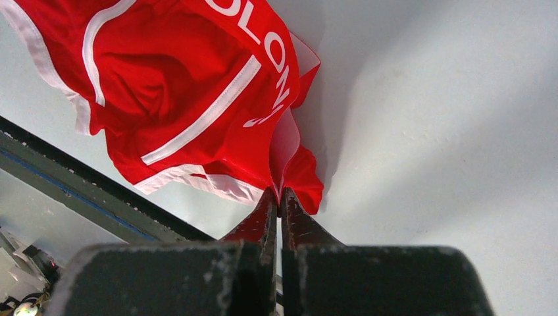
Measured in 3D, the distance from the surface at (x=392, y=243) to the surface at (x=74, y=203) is 46.6 centimetres.
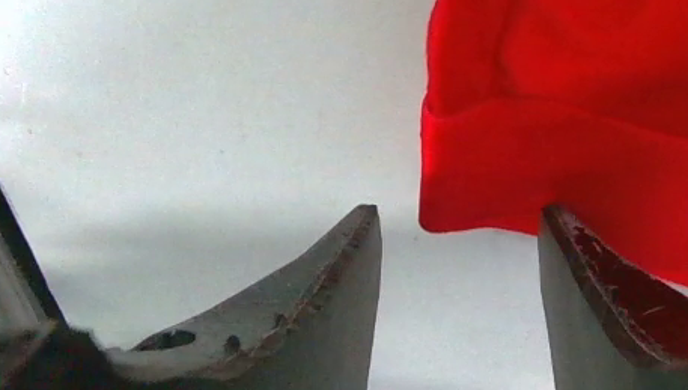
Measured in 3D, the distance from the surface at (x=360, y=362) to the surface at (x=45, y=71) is 11.8 centimetres.
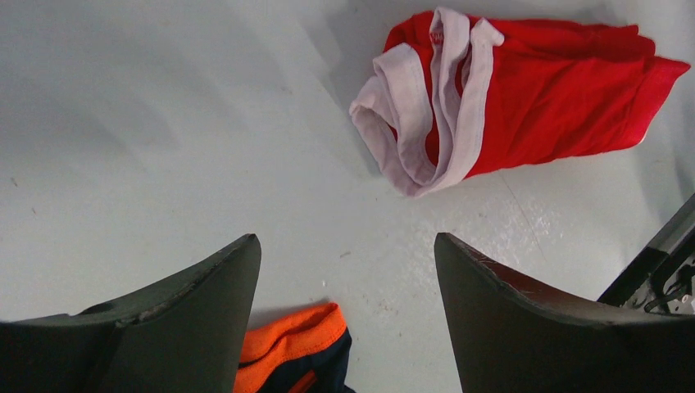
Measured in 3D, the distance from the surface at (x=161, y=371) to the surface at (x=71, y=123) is 14.0 centimetres.
